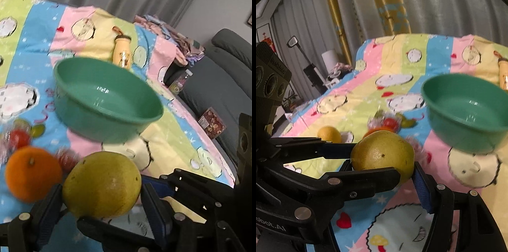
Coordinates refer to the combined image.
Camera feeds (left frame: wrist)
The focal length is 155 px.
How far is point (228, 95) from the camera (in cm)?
58.4
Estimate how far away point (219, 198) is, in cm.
10.7
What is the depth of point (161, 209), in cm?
8.2
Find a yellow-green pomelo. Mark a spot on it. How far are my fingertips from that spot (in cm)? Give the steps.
Where the fingertips would meet: pixel (103, 187), depth ~ 13.1 cm
Yellow-green pomelo: pixel (102, 185), depth ~ 10.2 cm
Forward = object depth - fingertip depth = 10.2 - 13.1 = -2.9 cm
Right of the fingertips ~ -0.1 cm
Down from the fingertips ~ -0.9 cm
Straight-line distance = sqrt(forward**2 + right**2 + down**2) = sqrt((-2.9)**2 + (-0.1)**2 + (-0.9)**2) = 3.0 cm
